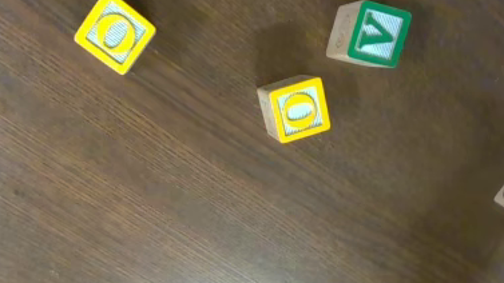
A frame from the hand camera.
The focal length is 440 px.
- What distance separates the yellow-faced cube at pixel column 116, row 32 from the camera?
- Its depth is about 8.6 inches.
- Planning a pinch grasp: is the yellow-faced cube at pixel column 116, row 32 narrower than the 2 inches finger gap? Answer yes or no.
- yes
